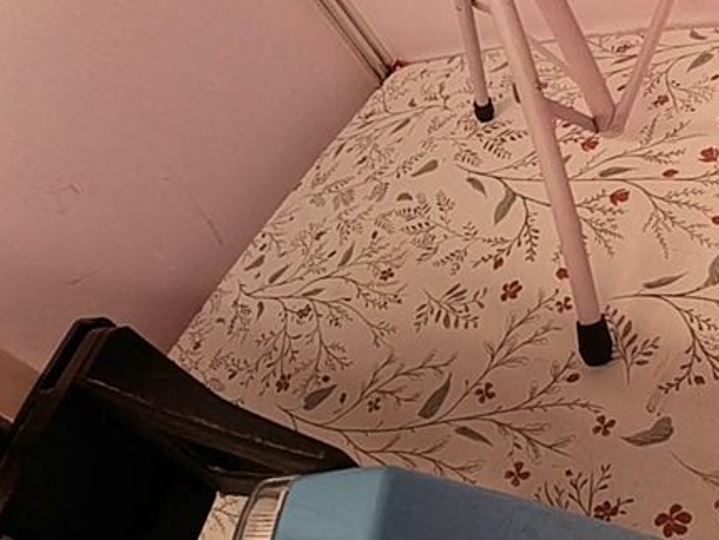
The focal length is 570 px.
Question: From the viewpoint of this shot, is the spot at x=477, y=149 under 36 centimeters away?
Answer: no

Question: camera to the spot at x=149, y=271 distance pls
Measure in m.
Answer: 0.690 meters

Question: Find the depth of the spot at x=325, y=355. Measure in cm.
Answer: 46.2 centimeters

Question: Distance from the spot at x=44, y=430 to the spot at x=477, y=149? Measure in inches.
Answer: 18.2 inches

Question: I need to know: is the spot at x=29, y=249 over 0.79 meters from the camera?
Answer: no

